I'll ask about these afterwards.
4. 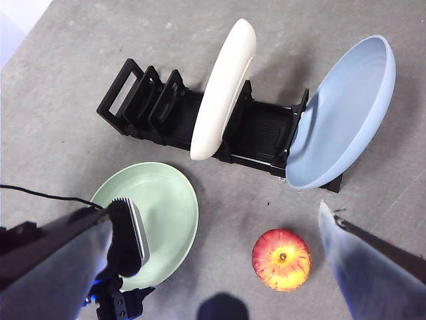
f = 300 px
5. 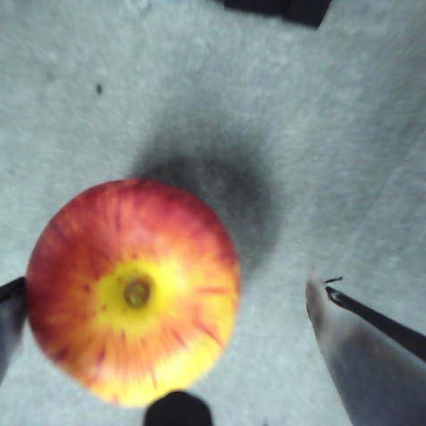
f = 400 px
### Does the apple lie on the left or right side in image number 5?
Left

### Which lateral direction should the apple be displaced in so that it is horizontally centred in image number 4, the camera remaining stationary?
Left

